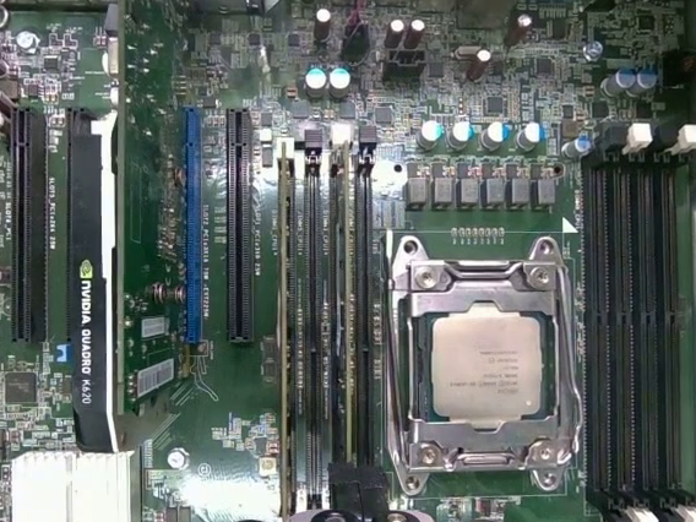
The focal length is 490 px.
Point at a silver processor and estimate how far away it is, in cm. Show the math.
Pixel: (493, 363)
Edges: (487, 304), (487, 427)
Apparent size = 427 - 304 = 123 px
Real size ≈ 4.8 cm
Depth = focal length * real size / apparent size = 490 * 4.8 / 123 = 19.1 cm
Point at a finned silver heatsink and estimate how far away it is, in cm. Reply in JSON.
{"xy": [71, 507], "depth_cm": 18.0}
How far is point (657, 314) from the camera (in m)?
0.198
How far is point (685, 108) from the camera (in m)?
0.202
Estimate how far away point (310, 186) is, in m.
0.192
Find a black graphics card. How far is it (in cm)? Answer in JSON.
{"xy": [92, 282], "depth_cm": 12.3}
